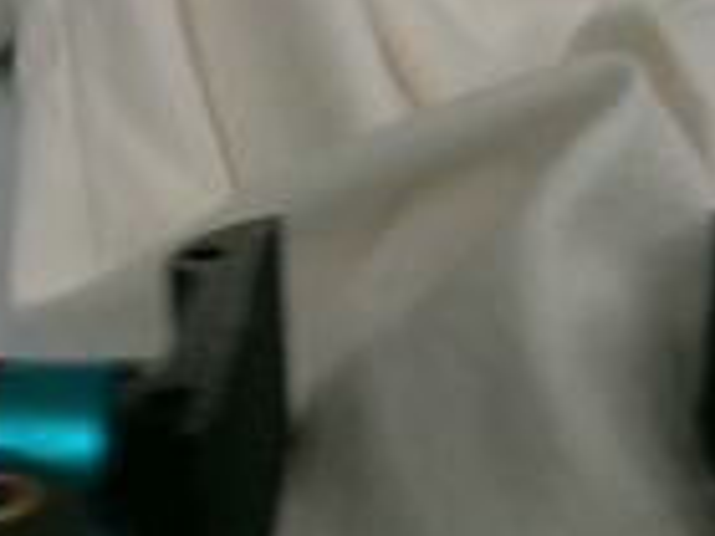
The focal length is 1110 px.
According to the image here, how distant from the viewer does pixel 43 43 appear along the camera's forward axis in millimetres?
163

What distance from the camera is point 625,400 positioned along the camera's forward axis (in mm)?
123

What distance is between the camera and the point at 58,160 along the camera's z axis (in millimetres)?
153

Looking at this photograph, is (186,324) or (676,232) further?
(676,232)

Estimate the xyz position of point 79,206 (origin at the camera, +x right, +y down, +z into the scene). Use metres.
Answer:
(-0.037, -0.008, 0.151)

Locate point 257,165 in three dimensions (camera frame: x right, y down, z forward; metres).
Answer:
(-0.014, -0.014, 0.159)

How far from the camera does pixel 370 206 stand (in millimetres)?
146

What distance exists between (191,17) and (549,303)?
0.076 m

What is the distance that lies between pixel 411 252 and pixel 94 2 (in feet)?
0.204

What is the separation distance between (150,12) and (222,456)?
0.098 metres

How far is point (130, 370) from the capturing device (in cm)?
8.7

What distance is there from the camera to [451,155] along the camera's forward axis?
0.479ft

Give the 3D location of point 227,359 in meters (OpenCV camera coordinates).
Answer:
(-0.010, 0.007, 0.087)

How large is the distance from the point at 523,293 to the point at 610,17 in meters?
0.060

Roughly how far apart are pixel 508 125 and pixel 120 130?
5.4cm

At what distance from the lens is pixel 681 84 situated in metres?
0.158

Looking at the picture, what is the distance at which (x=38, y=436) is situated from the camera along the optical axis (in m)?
0.081

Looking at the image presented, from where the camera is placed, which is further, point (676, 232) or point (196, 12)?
point (196, 12)

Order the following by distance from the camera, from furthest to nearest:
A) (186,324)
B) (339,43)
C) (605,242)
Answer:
(339,43) > (605,242) > (186,324)

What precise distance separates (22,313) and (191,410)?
6.8 centimetres

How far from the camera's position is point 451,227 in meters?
0.146

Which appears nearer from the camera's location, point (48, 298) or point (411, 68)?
point (48, 298)

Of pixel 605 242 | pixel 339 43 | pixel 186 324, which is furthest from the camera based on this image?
pixel 339 43
